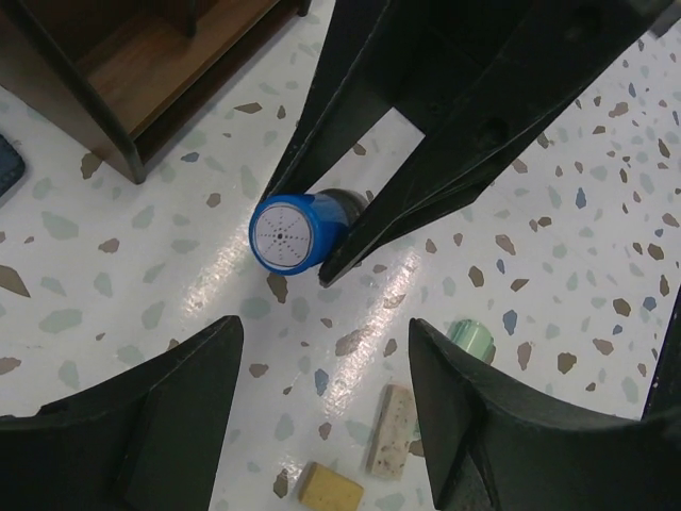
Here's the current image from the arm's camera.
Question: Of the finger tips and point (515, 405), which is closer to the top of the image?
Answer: The finger tips.

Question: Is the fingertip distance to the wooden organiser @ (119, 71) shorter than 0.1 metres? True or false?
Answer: False.

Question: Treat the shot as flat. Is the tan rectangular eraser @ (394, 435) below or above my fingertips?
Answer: Below.

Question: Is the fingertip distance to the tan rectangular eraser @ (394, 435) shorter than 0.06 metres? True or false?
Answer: False.

